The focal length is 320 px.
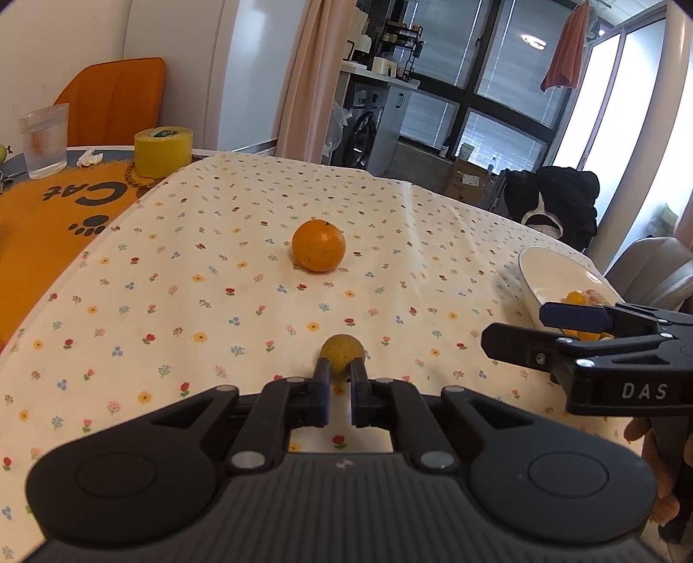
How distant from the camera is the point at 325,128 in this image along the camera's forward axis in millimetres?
1168

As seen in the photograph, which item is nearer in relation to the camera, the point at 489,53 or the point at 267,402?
the point at 267,402

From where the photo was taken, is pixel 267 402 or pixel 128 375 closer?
pixel 267 402

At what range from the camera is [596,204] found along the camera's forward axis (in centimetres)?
111.9

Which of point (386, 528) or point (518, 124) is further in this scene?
point (518, 124)

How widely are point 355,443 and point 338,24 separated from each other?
1.25 metres

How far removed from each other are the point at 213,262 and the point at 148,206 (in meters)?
0.11

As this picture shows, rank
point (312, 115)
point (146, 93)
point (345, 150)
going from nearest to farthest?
point (146, 93), point (312, 115), point (345, 150)

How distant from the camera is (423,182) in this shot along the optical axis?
103.83 inches

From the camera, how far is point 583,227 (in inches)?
37.84

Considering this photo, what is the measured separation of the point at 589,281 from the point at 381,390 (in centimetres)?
37.1

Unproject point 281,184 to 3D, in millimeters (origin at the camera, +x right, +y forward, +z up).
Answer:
(-74, 371, 126)

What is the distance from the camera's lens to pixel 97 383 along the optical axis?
13.1cm

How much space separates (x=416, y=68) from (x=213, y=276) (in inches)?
113.22

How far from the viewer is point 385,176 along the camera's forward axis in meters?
2.73

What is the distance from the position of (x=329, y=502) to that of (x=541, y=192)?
4.257ft

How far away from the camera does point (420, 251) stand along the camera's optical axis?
12.59 inches

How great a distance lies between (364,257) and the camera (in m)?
0.29

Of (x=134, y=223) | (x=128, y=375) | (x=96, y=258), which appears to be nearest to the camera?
(x=128, y=375)

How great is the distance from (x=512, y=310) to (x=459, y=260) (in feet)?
0.27

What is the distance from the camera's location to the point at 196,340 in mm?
166

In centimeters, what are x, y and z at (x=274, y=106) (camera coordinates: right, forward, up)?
(-23.2, 95.1, 61.8)

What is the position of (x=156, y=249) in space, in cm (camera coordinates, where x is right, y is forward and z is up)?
(-14.6, 22.0, 3.1)
